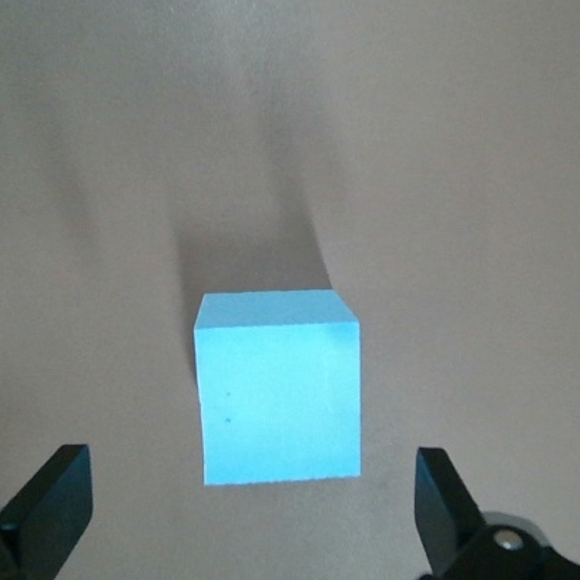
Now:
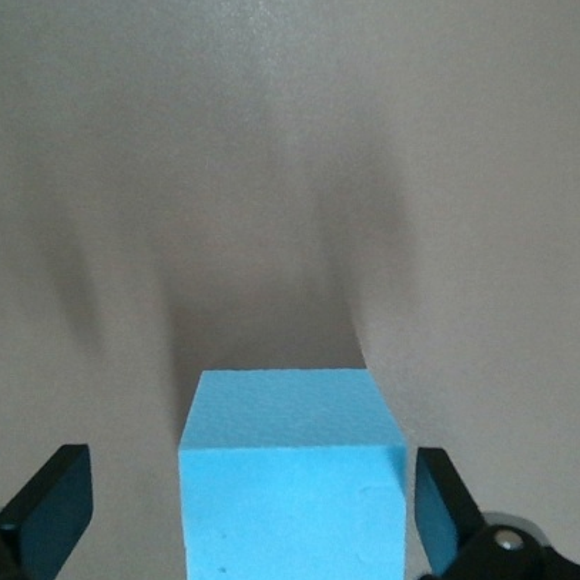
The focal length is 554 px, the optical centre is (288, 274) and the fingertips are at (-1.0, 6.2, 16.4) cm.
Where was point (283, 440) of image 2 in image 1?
[271, 323]
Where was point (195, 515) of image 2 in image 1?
[207, 379]
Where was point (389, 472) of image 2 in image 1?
[347, 343]
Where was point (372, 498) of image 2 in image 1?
[336, 362]
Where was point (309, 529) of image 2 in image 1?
[291, 387]
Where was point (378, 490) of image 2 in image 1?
[339, 357]
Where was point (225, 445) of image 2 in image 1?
[228, 325]
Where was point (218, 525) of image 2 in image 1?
[224, 386]
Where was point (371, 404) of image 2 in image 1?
[333, 305]
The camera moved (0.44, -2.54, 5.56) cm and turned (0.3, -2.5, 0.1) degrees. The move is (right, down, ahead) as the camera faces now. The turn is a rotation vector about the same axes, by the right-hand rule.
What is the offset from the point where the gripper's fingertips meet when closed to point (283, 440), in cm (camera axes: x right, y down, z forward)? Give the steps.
In image 1: (271, 323)
Lens distortion: small
With the camera's turn undone = (271, 323) rotated by (-0.3, 2.5, -0.1) degrees = (295, 326)
Parallax in y = 326 - 440 = -114 px
Pixels from centre = 326 - 274 = 52 px
Depth = (focal length * move down - pixels from centre * move ahead) / parallax = (554 * (-2.54) - 52 * 5.56) / (-114) = (-1407.16 - 289.12) / (-114) = -1696.28 / (-114) = 14.9 cm
Right of the camera = (x - centre x) * depth / focal length = (283 - 288) * 14.9 / 554 = -0.1 cm
Down from the camera = (y - centre y) * depth / focal length = (440 - 274) * 14.9 / 554 = 4.5 cm
Offset = (right, down, depth) - fingertips = (-0.1, 4.5, 14.9) - (-1.0, 6.2, 16.4) = (0.9, -1.7, -1.5) cm
Between the fingers? no
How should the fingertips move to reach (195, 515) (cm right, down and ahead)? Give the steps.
In image 1: (207, 379)
Lens distortion: small
With the camera's turn undone = (207, 379) rotated by (-0.3, 2.5, -0.1) degrees = (232, 382)
Parallax in y = 382 - 515 = -133 px
Pixels from centre = 382 - 274 = 108 px
Depth = (focal length * move down - pixels from centre * move ahead) / parallax = (554 * (-2.54) - 108 * 5.56) / (-133) = (-1407.16 - 600.48) / (-133) = -2007.64 / (-133) = 15.1 cm
Right of the camera = (x - centre x) * depth / focal length = (195 - 288) * 15.1 / 554 = -2.5 cm
Down from the camera = (y - centre y) * depth / focal length = (515 - 274) * 15.1 / 554 = 6.6 cm
Offset = (right, down, depth) - fingertips = (-2.5, 6.6, 15.1) - (-1.0, 6.2, 16.4) = (-1.5, 0.4, -1.3) cm
Between the fingers? yes
